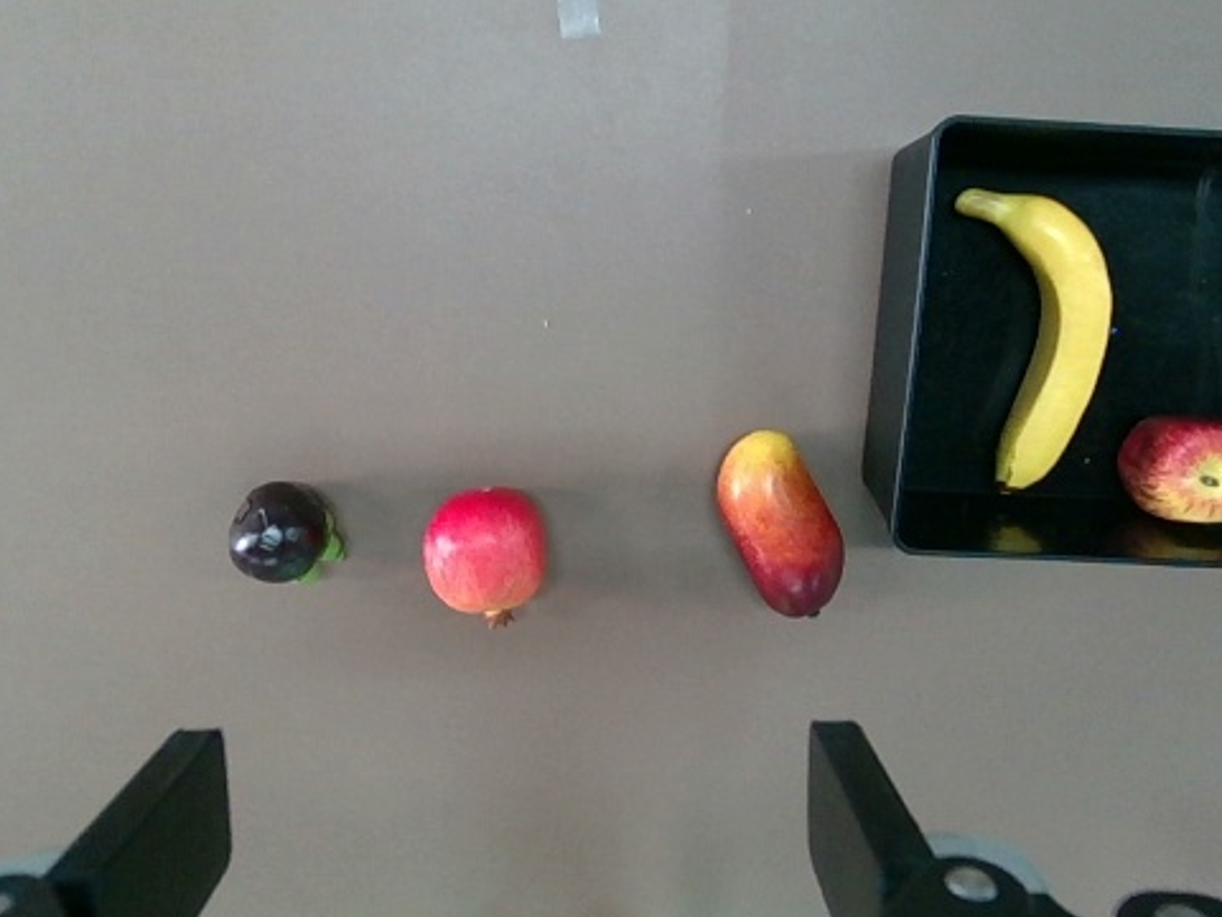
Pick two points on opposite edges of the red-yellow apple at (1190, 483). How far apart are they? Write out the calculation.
Actual span ≈ 6.3 cm
Edge pixels: (1190, 416), (1190, 520)
Apparent span = 520 − 416 = 104 px
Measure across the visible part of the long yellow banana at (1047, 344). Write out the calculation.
Actual span ≈ 15.8 cm
Edge pixels: (1025, 193), (1063, 450)
Apparent span = √((1063 − 1025)² + (450 − 193)²) = 260 px
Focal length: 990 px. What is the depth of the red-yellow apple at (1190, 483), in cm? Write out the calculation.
Distance from the camera = focal length × actual span ÷ apparent span = 990 × 6.3 ÷ 104 = 60.0 cm
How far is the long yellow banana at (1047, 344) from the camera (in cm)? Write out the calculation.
Distance from the camera = focal length × actual span ÷ apparent span = 990 × 15.8 ÷ 260 = 60.2 cm
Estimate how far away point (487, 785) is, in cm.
69.4
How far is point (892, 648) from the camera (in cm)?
67.4
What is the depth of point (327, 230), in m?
0.622
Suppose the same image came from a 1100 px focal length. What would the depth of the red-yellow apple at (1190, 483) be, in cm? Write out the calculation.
Distance from the camera = focal length × actual span ÷ apparent span = 1100 × 6.3 ÷ 104 = 66.6 cm
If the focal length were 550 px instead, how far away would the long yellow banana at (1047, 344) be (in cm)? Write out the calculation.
Distance from the camera = focal length × actual span ÷ apparent span = 550 × 15.8 ÷ 260 = 33.4 cm
